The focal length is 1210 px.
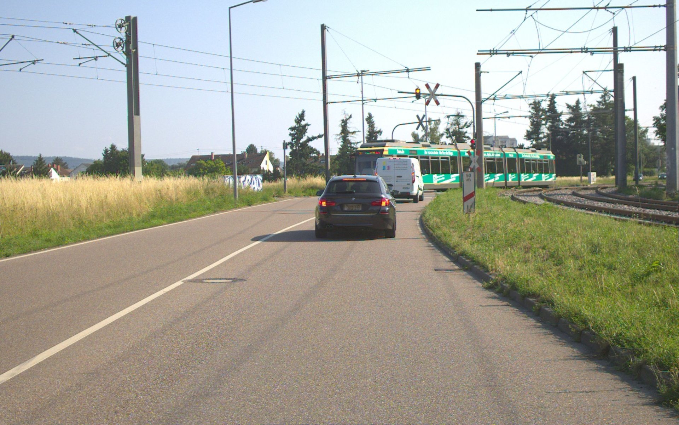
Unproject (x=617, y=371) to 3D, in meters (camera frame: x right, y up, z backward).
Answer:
(2.15, -1.25, -9.32)

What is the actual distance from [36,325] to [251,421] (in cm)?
532

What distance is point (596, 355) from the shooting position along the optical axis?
33.1 ft

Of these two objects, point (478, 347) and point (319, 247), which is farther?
point (319, 247)

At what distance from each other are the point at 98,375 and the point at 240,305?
4710 mm

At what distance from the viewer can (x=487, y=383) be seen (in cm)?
882

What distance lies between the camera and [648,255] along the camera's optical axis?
43.7 feet

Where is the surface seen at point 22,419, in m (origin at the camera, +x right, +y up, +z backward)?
(-1.97, -1.31, -7.59)

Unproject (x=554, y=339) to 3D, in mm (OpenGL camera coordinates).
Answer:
(1976, -1184, -11014)

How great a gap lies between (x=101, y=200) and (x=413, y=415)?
1158 inches

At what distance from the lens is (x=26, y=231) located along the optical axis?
89.2 feet

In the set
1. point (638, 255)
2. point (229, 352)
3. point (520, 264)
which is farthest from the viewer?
point (520, 264)

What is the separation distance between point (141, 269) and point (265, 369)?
33.2 ft

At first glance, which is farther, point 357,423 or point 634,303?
point 634,303

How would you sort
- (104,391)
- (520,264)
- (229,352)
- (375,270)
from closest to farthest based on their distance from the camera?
(104,391) → (229,352) → (520,264) → (375,270)

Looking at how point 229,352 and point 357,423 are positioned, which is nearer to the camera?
point 357,423

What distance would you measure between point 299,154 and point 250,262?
51.6 meters

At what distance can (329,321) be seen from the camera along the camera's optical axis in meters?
12.3

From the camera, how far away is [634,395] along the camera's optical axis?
8.34 meters

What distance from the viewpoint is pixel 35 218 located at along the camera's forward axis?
29.4 m

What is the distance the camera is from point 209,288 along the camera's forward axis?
15.8m

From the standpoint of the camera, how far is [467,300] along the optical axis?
46.8 feet

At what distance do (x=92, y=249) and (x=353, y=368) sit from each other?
1520cm
